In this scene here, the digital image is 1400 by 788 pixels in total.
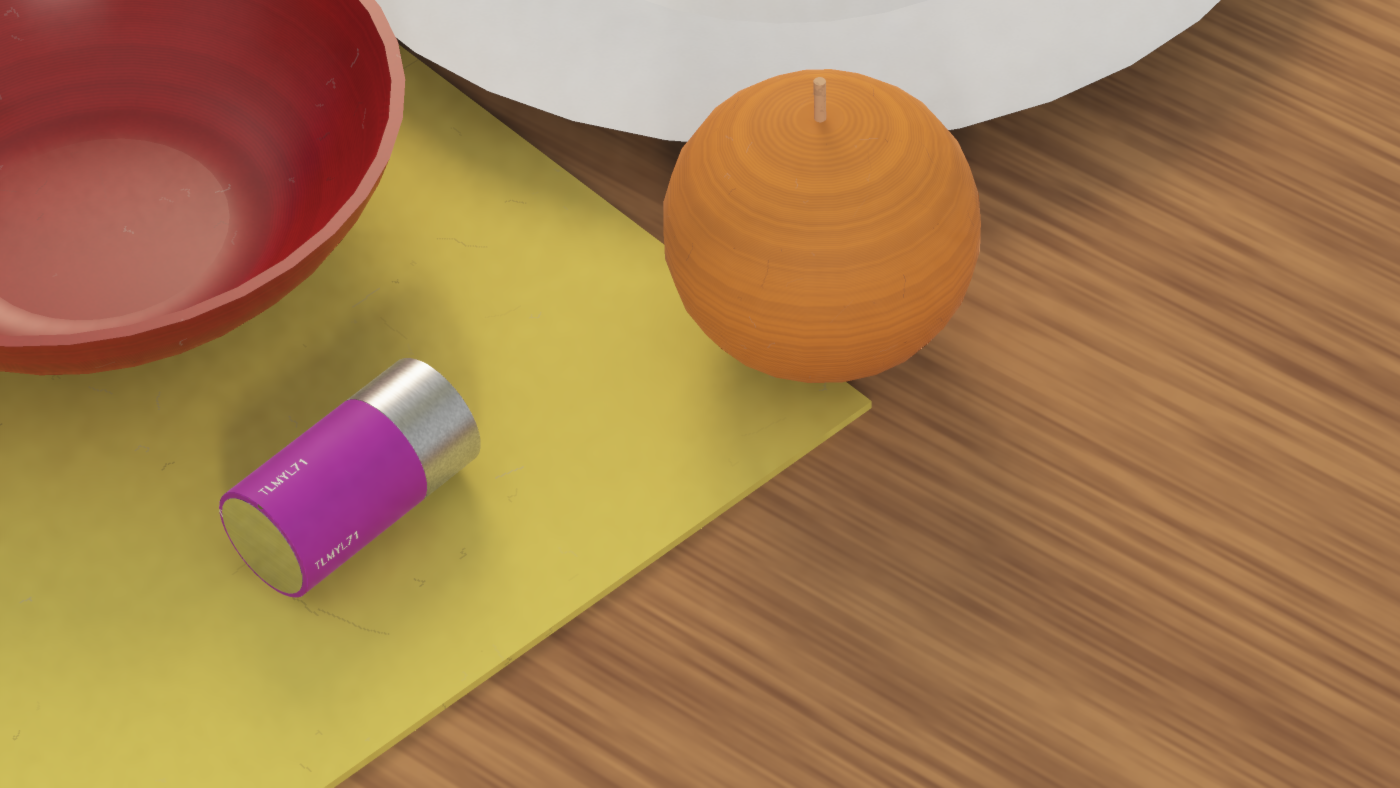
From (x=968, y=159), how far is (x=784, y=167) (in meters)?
0.100

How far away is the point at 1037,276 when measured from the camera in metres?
0.839

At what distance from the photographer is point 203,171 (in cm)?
86.2

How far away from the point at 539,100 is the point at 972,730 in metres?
0.191

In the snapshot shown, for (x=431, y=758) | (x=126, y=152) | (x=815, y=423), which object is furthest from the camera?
(x=126, y=152)

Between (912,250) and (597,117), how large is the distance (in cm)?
10.7

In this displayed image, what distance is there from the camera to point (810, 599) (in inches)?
30.64

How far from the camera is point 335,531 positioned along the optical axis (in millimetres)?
768

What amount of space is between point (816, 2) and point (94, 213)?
0.175m

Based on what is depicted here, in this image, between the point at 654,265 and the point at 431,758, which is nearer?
the point at 431,758

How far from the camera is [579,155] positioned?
34.28 inches

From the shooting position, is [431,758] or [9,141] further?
[9,141]

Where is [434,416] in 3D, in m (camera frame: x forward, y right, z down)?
(0.782, -0.054, 0.005)

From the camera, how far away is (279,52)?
2.845 feet

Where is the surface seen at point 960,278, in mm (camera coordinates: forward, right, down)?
(792, 54, -24)

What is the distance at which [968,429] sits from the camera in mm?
809

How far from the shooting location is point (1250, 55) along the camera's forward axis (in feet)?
2.909

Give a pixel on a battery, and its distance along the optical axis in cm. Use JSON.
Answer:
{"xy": [350, 477], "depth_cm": 77.1}
